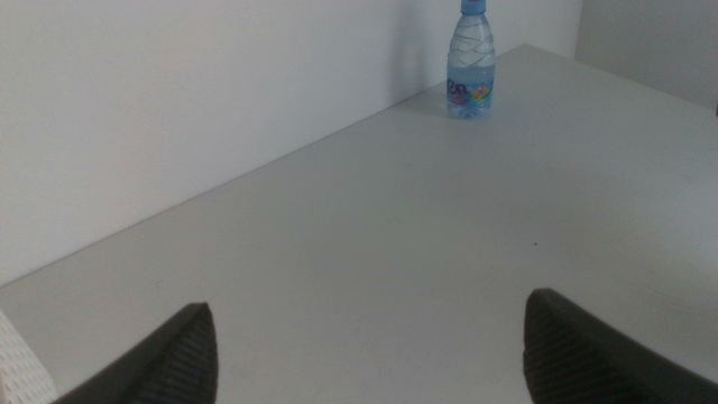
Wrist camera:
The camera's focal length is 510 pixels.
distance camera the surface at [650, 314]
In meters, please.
0.46 meters
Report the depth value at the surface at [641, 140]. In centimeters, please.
66 centimeters
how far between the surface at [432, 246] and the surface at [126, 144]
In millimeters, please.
371 millimeters
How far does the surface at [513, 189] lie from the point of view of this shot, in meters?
0.62 meters
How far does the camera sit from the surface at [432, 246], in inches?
22 inches
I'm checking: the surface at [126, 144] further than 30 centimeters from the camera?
yep
